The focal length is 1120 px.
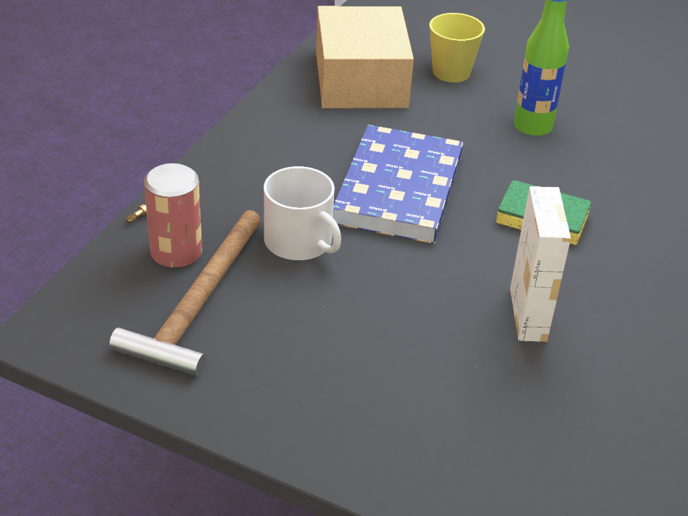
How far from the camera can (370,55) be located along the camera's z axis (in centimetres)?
167.6

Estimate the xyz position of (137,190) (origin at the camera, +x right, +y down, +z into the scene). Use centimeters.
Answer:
(-48.4, -15.9, 264.0)

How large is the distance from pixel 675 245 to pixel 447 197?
312 mm

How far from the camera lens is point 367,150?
159.6 cm

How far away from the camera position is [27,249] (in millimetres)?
2463

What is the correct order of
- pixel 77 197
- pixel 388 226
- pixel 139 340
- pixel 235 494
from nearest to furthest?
pixel 139 340 < pixel 388 226 < pixel 235 494 < pixel 77 197

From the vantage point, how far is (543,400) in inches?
50.53

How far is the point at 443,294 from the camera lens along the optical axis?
55.60 inches

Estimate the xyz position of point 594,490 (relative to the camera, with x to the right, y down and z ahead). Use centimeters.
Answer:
(26.5, 24.6, 119.0)

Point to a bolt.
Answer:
(137, 213)

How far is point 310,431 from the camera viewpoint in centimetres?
123.4

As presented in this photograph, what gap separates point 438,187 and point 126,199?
1.249 metres

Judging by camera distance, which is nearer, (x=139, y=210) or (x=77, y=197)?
(x=139, y=210)

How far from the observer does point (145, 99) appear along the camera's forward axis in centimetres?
293.4

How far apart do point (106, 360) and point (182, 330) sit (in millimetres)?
94

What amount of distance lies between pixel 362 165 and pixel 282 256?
0.202 meters

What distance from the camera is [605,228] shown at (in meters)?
1.527

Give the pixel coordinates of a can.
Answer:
[173,215]

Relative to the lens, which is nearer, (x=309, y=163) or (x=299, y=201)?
(x=299, y=201)
